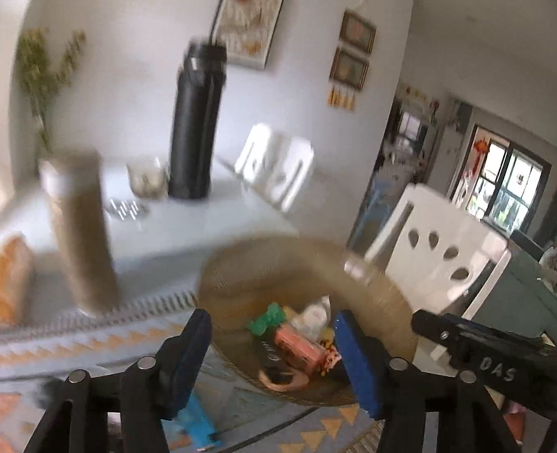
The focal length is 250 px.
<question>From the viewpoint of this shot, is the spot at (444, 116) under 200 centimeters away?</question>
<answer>No</answer>
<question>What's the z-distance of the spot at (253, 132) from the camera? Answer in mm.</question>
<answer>The z-distance from the camera to the spot at (253, 132) is 951 millimeters.</answer>
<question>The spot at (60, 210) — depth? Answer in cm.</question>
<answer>The distance from the camera to the spot at (60, 210) is 18.3 centimeters.</answer>
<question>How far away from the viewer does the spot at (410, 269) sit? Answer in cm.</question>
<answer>The estimated depth of the spot at (410, 269) from the camera is 63.4 centimeters.</answer>
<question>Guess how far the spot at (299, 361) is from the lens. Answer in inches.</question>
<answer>The camera is separated from the spot at (299, 361) by 9.5 inches.</answer>
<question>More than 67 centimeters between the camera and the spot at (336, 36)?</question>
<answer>Yes</answer>
